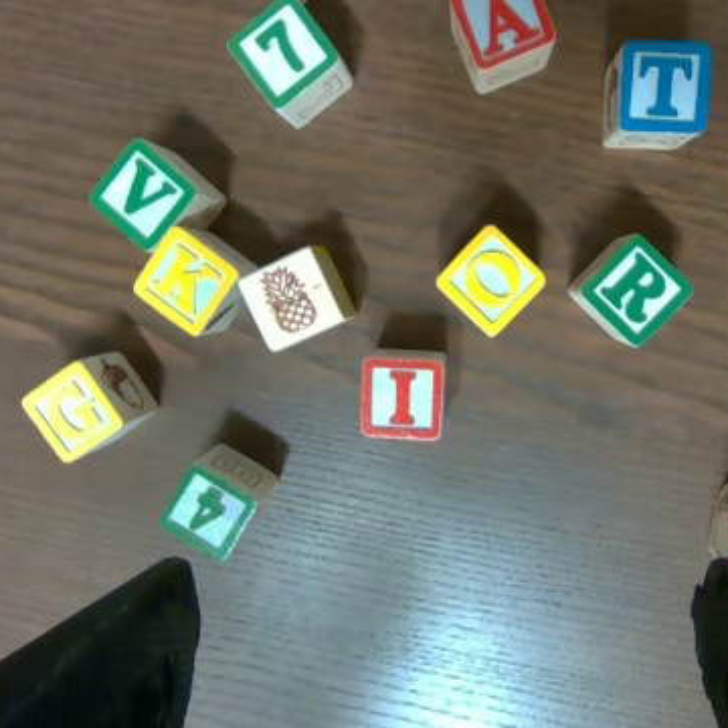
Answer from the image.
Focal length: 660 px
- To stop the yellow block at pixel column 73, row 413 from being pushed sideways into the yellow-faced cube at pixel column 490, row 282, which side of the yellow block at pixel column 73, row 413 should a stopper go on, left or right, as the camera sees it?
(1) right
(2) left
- (1)
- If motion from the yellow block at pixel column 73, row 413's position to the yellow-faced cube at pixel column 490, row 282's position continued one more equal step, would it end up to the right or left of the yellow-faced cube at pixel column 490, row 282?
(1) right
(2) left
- (1)
